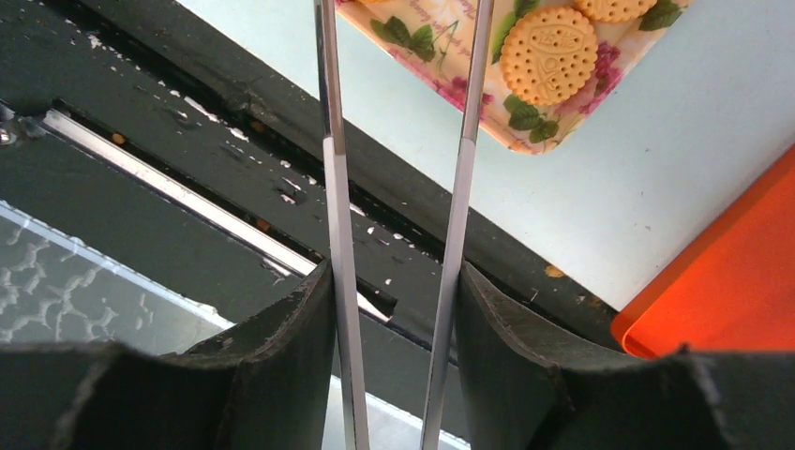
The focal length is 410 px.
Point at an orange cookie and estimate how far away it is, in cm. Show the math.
Pixel: (547, 60)
Edges: (501, 56), (596, 56)
Apparent span = 596 - 501 = 95 px
Physical span ~ 4.8 cm
Depth = focal length * physical span / apparent span = 410 * 4.8 / 95 = 20.7 cm
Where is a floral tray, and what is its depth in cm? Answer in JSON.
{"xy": [421, 30], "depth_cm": 20.7}
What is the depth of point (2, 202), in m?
0.237
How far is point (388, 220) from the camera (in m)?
0.255
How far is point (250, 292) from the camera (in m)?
0.265
